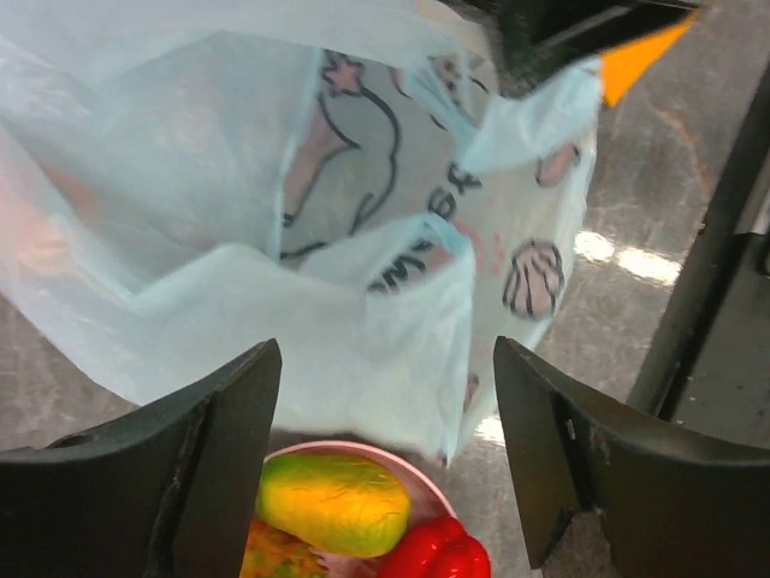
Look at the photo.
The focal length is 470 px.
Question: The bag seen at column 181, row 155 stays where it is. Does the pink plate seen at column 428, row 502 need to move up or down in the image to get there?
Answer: up

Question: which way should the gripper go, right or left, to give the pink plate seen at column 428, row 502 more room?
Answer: left

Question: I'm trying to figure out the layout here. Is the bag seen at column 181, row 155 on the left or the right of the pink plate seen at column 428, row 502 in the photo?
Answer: left

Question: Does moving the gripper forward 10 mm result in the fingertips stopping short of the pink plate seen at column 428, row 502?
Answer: Yes.

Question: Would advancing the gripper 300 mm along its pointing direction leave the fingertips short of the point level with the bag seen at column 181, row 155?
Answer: No.

